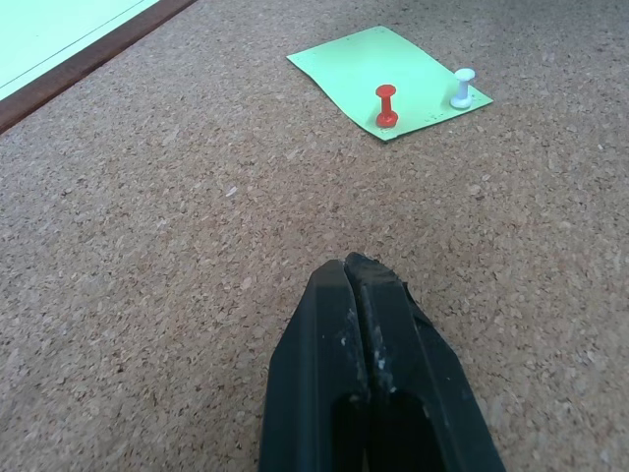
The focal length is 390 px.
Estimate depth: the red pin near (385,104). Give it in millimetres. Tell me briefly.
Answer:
Measured from the camera, the red pin near (385,104) is 134 millimetres away.
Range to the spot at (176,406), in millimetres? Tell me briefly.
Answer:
The spot at (176,406) lies at roughly 90 millimetres from the camera.
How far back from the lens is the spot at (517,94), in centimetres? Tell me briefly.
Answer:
From the lens, the spot at (517,94) is about 14.7 centimetres away.
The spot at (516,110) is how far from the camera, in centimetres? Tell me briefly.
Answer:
In this image, the depth of the spot at (516,110) is roughly 14.2 centimetres.
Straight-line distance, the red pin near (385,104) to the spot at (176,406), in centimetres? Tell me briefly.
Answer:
The Euclidean distance from the red pin near (385,104) to the spot at (176,406) measures 11.2 centimetres.
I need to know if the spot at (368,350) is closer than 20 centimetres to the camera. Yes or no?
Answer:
Yes
